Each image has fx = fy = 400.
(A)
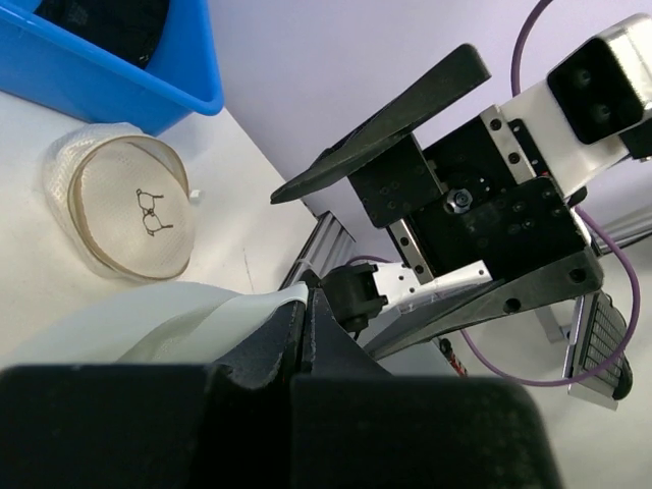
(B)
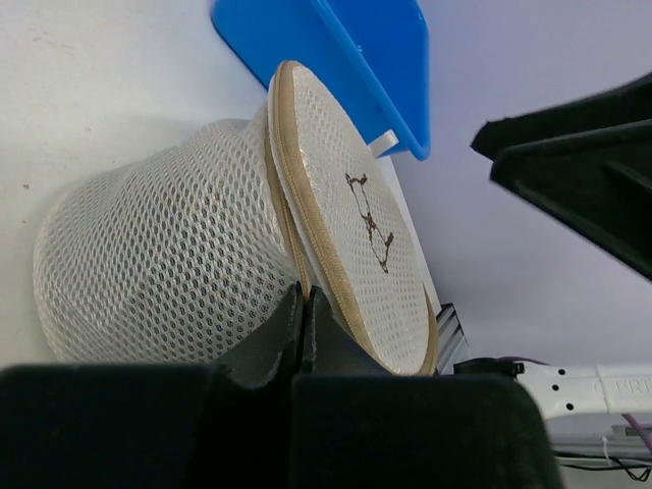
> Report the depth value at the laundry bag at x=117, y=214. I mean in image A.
41.2 cm
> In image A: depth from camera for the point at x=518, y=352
101.3 cm
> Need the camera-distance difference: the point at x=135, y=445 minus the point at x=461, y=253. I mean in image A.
-20.8 cm
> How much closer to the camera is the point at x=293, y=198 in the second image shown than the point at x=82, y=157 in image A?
25.3 cm
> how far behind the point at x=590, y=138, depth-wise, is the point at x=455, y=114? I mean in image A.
47.3 cm
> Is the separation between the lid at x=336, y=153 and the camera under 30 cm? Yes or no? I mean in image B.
yes
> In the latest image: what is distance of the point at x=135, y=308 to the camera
16.1 cm
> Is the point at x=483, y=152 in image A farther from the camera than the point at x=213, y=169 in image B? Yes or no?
yes
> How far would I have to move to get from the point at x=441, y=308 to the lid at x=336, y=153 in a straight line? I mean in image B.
65.9 cm
